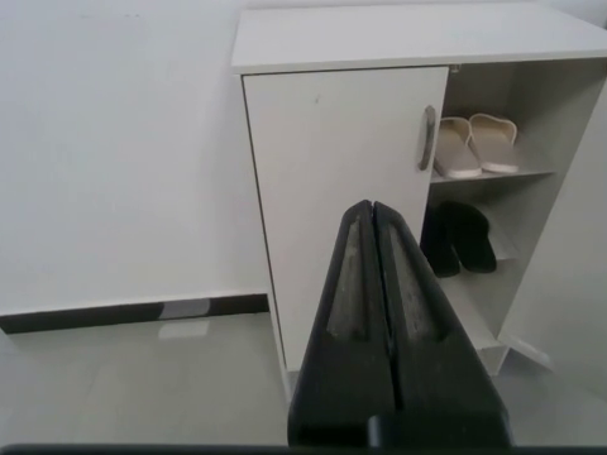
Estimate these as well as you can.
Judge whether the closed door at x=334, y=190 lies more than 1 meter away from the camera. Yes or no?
no
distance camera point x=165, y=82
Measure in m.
0.792 meters
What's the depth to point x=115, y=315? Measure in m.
1.154 meters
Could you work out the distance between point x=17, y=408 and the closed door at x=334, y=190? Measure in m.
0.949 meters
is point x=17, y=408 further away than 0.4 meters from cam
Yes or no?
yes
